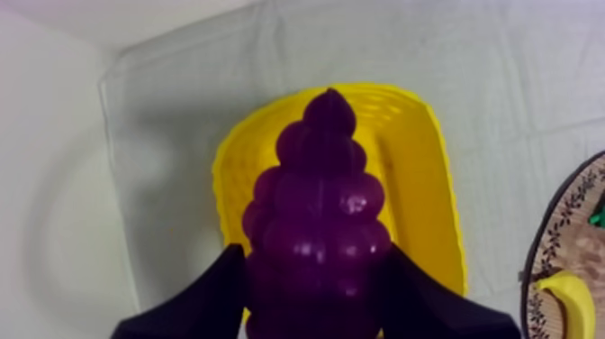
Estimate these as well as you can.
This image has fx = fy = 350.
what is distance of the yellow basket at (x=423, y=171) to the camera 12.0 inches.
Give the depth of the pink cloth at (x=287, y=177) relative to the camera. No pink cloth visible.
